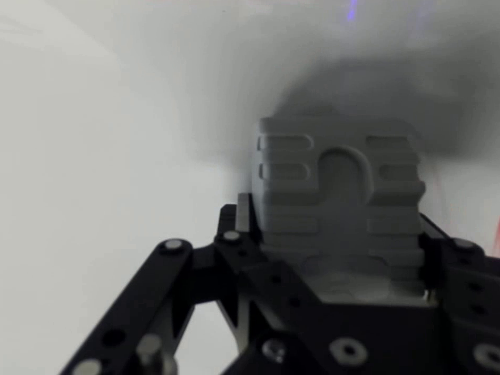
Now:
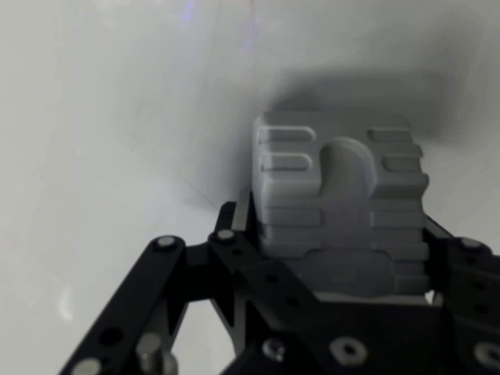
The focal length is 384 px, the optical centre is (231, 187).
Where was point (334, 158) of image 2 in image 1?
moved
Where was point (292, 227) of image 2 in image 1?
moved
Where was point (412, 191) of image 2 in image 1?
moved
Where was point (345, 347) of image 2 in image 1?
on the gripper
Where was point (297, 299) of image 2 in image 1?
on the gripper
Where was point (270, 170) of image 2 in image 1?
moved
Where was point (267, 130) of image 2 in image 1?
moved
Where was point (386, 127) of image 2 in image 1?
moved
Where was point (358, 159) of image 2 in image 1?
moved
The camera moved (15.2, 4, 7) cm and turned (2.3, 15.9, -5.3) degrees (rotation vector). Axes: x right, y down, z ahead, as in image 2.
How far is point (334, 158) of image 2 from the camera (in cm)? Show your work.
In image 1: it moved, so can't triangulate
Depth by eye ≈ 13.4 cm
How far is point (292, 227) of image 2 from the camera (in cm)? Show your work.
In image 1: it moved, so can't triangulate
Depth by eye ≈ 13.0 cm
